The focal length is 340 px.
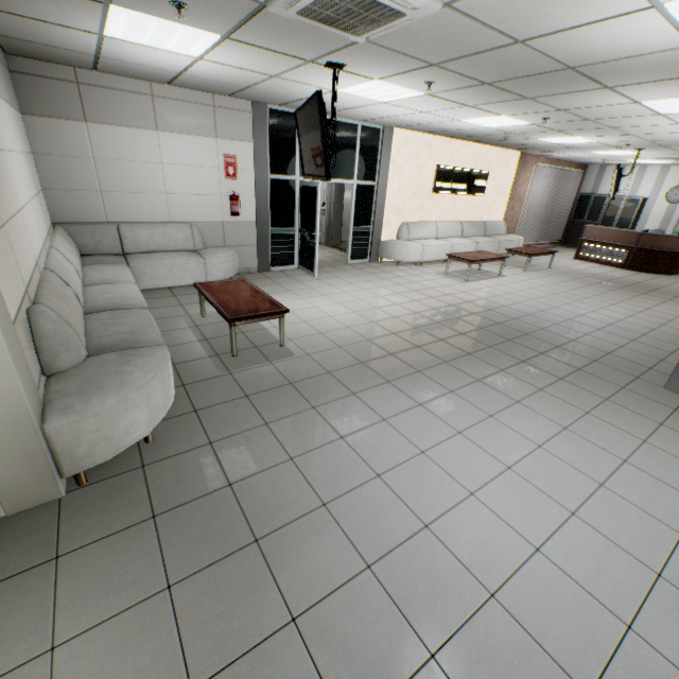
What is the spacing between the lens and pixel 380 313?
5.93 m

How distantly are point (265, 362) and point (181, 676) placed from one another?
114 inches

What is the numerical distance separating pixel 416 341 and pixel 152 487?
12.2 feet

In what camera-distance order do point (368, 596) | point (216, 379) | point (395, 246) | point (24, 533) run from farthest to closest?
point (395, 246), point (216, 379), point (24, 533), point (368, 596)

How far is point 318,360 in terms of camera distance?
4273mm

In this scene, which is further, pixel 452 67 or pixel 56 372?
pixel 452 67

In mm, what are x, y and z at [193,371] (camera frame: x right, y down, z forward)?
(-1647, 365, 3834)

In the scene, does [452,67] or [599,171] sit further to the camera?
[599,171]

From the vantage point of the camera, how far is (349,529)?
2.23m

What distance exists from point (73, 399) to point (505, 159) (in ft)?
42.9

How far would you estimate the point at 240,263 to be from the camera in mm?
7547

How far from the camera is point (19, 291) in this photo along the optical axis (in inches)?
98.0

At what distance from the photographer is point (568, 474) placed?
9.20ft

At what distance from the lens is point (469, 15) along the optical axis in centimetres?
267

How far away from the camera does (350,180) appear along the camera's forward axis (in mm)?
8297

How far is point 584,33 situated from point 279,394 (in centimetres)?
414

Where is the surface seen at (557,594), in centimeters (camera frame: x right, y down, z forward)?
(126, 147, 196)

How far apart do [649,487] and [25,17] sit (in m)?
7.10

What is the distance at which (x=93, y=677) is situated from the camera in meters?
1.51

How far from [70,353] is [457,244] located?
31.9ft

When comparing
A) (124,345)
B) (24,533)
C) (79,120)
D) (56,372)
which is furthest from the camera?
(79,120)

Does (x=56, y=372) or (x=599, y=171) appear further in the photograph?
(x=599, y=171)

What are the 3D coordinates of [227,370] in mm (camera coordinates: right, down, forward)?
(-1287, 360, 3902)
